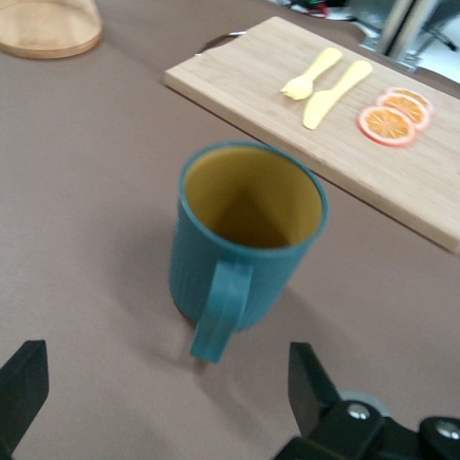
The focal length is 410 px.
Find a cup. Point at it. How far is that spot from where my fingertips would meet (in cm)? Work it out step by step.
Where the fingertips would meet: pixel (168, 365), depth ≈ 16.4 cm
Cup: pixel (252, 205), depth ≈ 26.4 cm
Ahead = object depth − fingertip depth = 26.4 − 16.4 = 10.0 cm
Right of the fingertips ≈ 4.8 cm
Down from the fingertips ≈ -6.6 cm
Total distance = √(ahead² + right² + down²) = √(10.0² + 4.8² + (-6.6)²) = 12.9 cm
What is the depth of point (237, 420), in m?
0.23
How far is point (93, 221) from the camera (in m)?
0.31
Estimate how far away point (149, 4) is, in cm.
58.5
